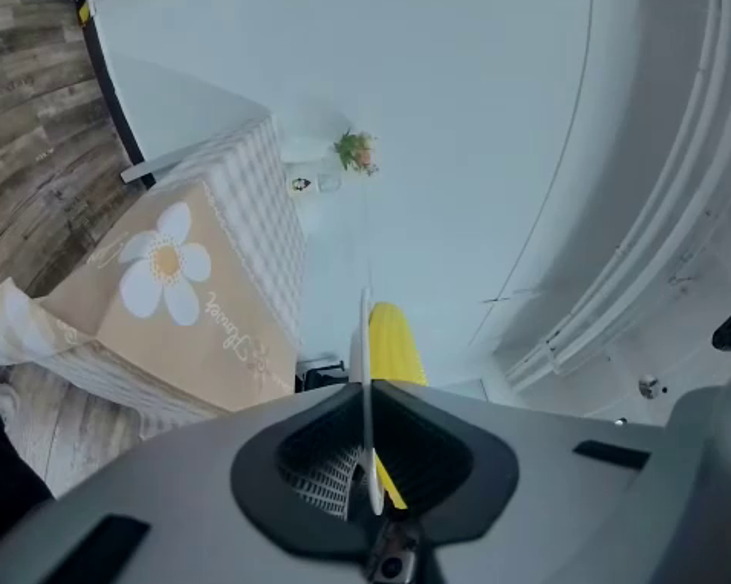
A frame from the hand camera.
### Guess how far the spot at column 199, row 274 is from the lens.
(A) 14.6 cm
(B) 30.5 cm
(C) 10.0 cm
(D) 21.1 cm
B

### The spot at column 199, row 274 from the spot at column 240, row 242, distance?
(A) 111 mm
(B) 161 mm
B

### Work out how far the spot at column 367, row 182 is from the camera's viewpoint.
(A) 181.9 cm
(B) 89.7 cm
B

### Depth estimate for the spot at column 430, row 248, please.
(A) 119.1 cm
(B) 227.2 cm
A

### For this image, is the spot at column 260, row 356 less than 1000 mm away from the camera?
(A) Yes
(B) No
A

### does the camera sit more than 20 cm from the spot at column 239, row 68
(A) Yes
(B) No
A

